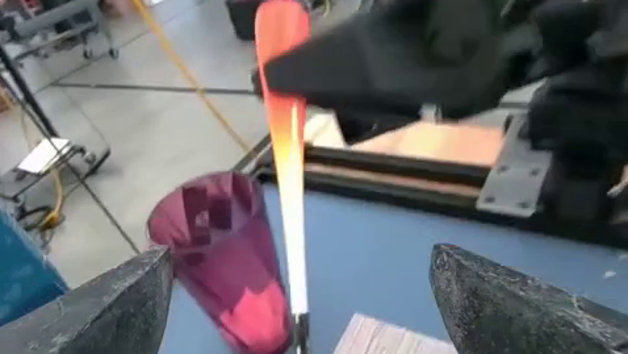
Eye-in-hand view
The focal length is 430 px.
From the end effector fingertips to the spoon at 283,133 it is 5.5 centimeters.
